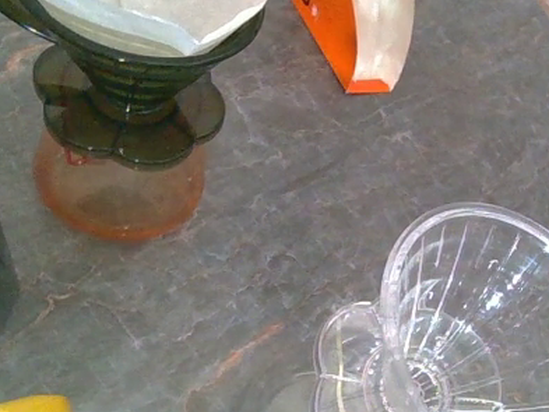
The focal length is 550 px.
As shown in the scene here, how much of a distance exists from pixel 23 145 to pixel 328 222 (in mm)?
213

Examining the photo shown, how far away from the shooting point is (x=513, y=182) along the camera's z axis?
0.509 m

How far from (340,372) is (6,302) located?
181mm

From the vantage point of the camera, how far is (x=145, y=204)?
1.213 ft

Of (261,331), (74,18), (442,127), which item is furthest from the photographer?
(442,127)

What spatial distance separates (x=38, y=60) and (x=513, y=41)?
562 mm

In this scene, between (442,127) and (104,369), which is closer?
(104,369)

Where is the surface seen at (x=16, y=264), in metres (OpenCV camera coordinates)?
(-0.147, 0.034, 0.332)

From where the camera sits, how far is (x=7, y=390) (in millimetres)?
295

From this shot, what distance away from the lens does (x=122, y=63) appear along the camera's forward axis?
0.228 meters

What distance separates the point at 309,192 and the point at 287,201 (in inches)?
0.88

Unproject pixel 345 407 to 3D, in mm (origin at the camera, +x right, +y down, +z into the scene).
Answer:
(29, 82, 220)

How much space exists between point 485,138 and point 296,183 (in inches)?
8.86

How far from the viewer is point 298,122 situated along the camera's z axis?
0.463 m

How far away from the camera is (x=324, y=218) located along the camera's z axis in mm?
416

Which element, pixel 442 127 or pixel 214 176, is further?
pixel 442 127

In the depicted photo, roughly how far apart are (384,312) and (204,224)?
23.4 centimetres

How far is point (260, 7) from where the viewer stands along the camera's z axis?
0.241m

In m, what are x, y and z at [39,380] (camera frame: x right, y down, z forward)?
(-0.123, 0.092, 0.302)

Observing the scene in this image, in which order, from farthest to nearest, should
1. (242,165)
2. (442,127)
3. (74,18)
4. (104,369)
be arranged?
(442,127) → (242,165) → (104,369) → (74,18)

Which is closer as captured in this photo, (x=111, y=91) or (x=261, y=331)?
(x=111, y=91)

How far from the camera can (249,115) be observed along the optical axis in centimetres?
45.0

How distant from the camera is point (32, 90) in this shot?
0.400m
